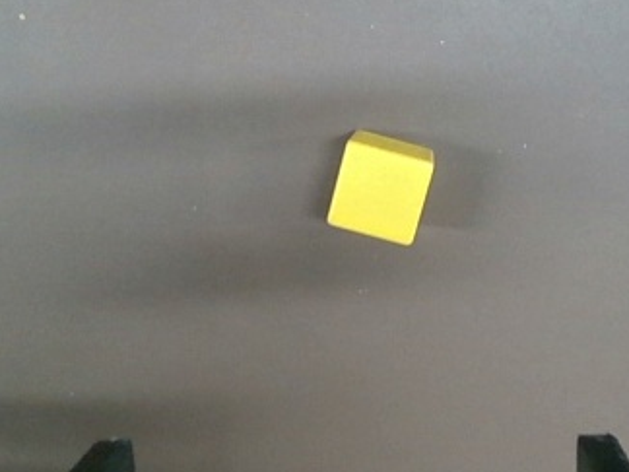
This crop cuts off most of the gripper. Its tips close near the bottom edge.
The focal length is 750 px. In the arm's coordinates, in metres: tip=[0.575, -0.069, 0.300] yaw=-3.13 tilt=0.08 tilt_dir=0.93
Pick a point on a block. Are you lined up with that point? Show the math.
Block: at (387, 173)
Where the gripper would land: (406, 200)
Error right in the image ~ -0.011 m
Error up in the image ~ 0.014 m
Image right, in the arm's axes = (cos(yaw), sin(yaw)) = (cos(-3.13), sin(-3.13)) = (-1.000, -0.012)
Image up, in the arm's axes = (-sin(yaw), cos(yaw)) = (0.012, -1.000)
Move = error right * image right + error up * image up = -0.011 * (-1.000, -0.012) + 0.014 * (0.012, -1.000) = (0.011, -0.014) m
Target = tip + move = (0.575, -0.069) + (0.011, -0.014) = (0.586, -0.083) m
Length of the move = sqrt(0.011**2 + (-0.014)**2) = 0.018 m
Lined up (within 0.02 m)? 0.018 < 0.02, so yes
